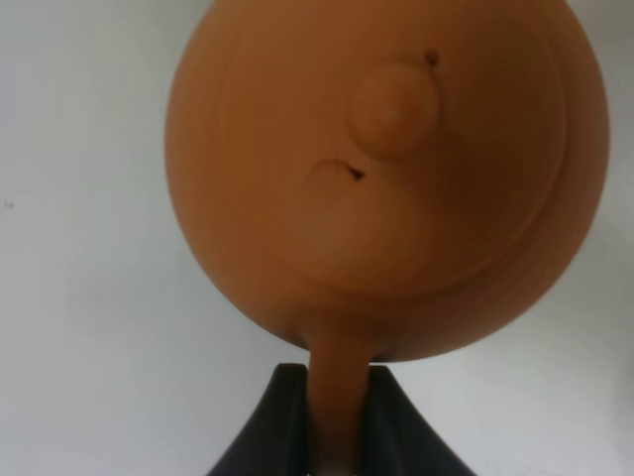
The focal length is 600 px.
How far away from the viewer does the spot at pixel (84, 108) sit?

27.6 cm

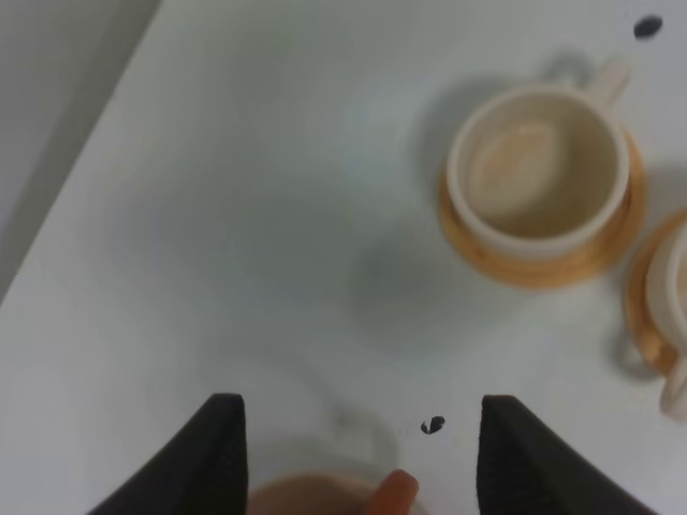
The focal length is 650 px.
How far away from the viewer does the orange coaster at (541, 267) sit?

24.7 cm

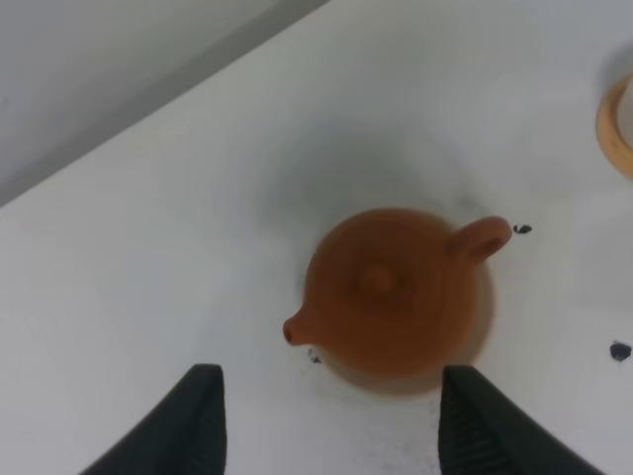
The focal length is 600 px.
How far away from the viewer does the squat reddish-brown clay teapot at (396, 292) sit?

35.4 cm

